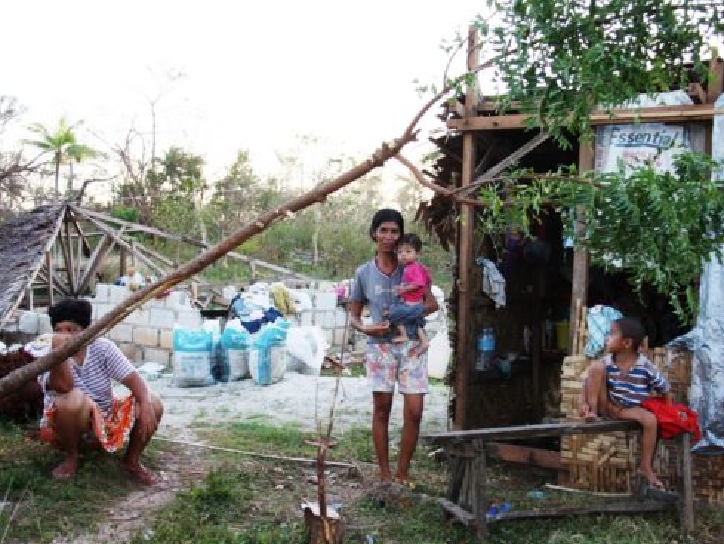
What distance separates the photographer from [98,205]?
23.3 meters

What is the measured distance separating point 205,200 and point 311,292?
11.3 meters

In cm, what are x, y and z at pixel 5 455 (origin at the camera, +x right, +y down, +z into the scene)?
(-232, 120, 490)

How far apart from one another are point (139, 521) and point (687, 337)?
3.63 m

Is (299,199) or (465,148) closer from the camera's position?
(299,199)

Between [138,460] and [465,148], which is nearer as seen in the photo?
[138,460]

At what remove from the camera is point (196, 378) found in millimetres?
9242

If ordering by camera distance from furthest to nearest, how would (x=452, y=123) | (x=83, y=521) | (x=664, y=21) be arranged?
1. (x=452, y=123)
2. (x=83, y=521)
3. (x=664, y=21)

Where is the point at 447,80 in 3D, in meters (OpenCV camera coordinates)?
(0.36, -0.80, 3.09)

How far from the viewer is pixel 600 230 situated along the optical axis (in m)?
3.19

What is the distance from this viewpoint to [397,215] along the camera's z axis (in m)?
4.86

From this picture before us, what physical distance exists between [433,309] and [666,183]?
224 centimetres

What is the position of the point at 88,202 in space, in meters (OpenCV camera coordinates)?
(-8.67, -2.21, 23.69)

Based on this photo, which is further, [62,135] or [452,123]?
[62,135]

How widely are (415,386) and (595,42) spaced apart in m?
2.53

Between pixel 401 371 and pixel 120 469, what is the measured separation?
192cm

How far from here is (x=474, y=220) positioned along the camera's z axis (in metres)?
6.13

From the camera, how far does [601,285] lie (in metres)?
7.01

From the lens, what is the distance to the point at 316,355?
34.1 ft

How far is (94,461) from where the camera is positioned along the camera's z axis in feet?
15.6

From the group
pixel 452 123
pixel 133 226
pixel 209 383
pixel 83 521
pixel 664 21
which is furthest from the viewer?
pixel 133 226

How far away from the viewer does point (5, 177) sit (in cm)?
2206

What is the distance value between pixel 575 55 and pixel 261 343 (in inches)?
265
